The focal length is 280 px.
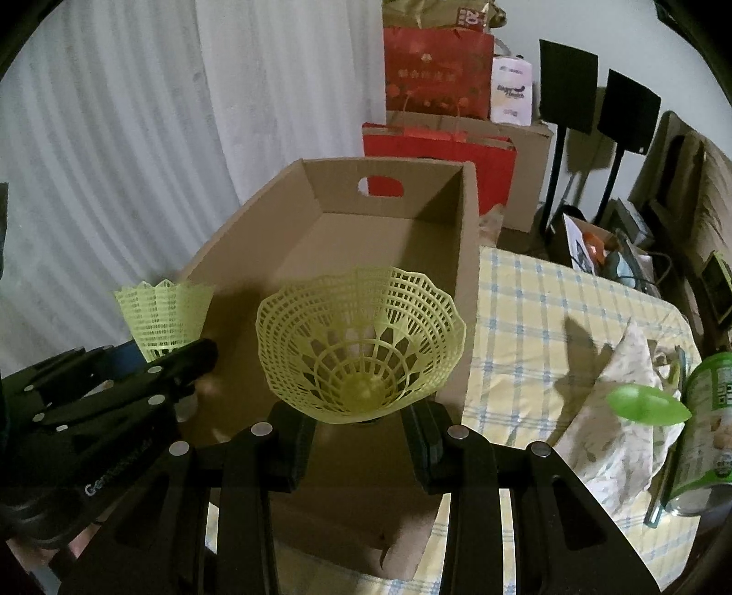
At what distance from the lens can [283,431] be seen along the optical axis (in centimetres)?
7.9

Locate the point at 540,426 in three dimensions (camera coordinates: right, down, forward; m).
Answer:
(0.150, 0.102, 0.181)

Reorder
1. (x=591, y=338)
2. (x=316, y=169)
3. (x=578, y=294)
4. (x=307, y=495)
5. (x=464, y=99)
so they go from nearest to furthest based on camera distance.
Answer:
1. (x=307, y=495)
2. (x=591, y=338)
3. (x=578, y=294)
4. (x=316, y=169)
5. (x=464, y=99)

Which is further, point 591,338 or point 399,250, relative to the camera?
point 399,250

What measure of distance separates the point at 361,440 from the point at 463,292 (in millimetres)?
130

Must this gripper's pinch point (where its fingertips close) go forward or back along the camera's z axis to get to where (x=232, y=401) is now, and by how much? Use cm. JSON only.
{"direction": "forward", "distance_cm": 9.8}

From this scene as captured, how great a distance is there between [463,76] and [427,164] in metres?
0.340

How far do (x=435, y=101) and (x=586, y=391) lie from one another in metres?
0.578

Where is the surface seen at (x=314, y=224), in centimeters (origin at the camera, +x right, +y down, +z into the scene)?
(-6.5, -11.4, 39.1)

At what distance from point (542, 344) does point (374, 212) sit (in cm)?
27.2

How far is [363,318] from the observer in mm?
140

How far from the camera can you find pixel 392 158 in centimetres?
31.0

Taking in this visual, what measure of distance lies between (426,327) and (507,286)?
0.668 feet

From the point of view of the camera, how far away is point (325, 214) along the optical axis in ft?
1.317

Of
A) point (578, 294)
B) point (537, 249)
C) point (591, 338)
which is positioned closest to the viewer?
point (591, 338)

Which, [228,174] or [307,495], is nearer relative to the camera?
[307,495]

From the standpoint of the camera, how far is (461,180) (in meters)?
0.278

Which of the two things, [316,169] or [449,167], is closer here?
[449,167]

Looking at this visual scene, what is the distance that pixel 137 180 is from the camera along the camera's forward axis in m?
0.227

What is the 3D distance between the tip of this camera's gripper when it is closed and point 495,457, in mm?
76

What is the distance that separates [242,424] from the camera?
0.212m

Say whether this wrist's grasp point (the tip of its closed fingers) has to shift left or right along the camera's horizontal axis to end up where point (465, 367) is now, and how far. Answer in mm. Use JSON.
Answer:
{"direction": "right", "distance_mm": 51}

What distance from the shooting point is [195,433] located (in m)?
0.207

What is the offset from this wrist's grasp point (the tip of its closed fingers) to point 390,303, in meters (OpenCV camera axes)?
(0.014, -0.036, 0.006)

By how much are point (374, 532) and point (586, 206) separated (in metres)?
1.177

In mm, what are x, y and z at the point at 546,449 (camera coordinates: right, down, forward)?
(56, 44, 63)

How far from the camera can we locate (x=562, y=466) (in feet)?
0.178
